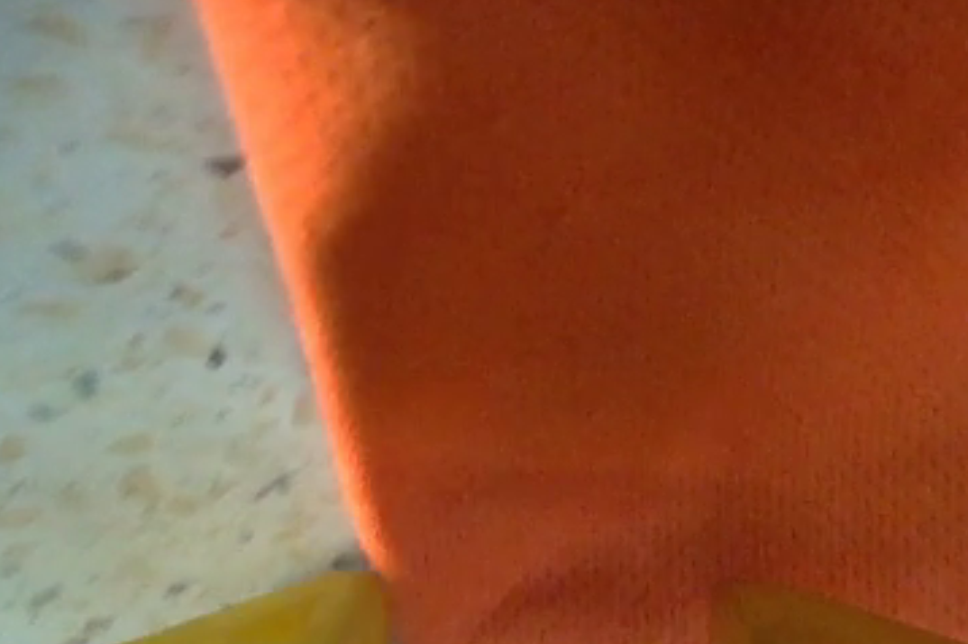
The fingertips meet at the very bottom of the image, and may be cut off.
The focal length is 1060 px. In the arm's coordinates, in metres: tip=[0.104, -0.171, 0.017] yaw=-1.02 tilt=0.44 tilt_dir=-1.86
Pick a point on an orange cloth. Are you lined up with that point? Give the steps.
Orange cloth: pixel (807, 41)
Where the gripper would land: (536, 598)
Error right in the picture ~ 0.019 m
Error up in the picture ~ 0.053 m
Picture right, in the arm's axes = (cos(yaw), sin(yaw)) = (cos(-1.02), sin(-1.02)) = (0.523, -0.852)
Picture up, in the arm's axes = (-sin(yaw), cos(yaw)) = (0.852, 0.523)
Move = error right * picture right + error up * picture up = 0.019 * (0.523, -0.852) + 0.053 * (0.852, 0.523) = (0.055, 0.012) m
Goal = tip + move = (0.104, -0.171) + (0.055, 0.012) = (0.159, -0.159) m
Distance to move = sqrt(0.055**2 + 0.012**2) = 0.056 m
Lined up (within 0.02 m)? 0.056 >= 0.02, so no
